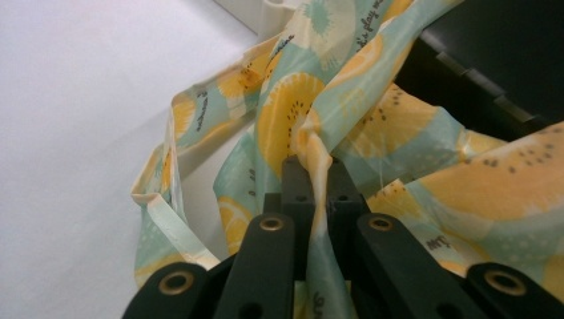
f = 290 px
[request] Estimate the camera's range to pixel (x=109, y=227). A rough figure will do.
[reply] 14 centimeters
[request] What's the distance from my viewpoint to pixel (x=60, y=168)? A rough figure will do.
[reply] 15 centimeters
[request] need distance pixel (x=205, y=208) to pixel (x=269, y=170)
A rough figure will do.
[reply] 6 centimeters
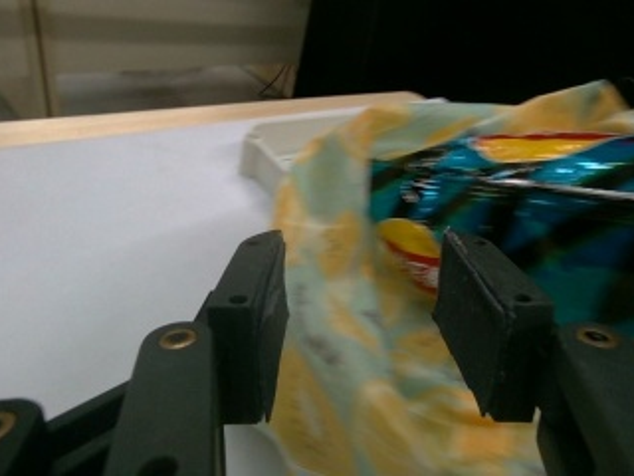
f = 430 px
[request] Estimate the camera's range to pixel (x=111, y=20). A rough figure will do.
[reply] 130 centimeters
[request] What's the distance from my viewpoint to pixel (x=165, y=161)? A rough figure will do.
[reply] 38 centimeters
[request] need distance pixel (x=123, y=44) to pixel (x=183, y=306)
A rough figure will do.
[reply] 138 centimeters
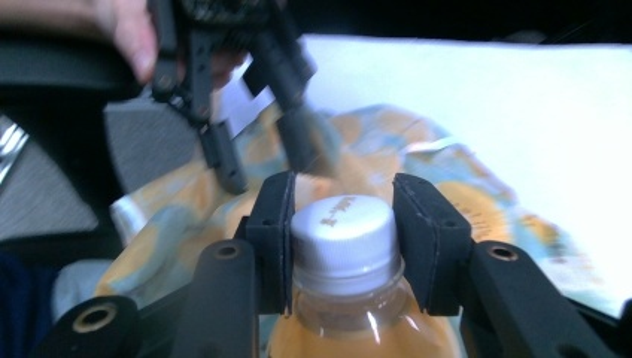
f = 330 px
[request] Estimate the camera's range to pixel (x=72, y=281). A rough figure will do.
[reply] 33 centimeters
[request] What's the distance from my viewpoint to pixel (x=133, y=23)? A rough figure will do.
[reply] 18 centimeters
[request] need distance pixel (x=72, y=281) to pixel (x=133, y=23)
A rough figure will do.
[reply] 29 centimeters
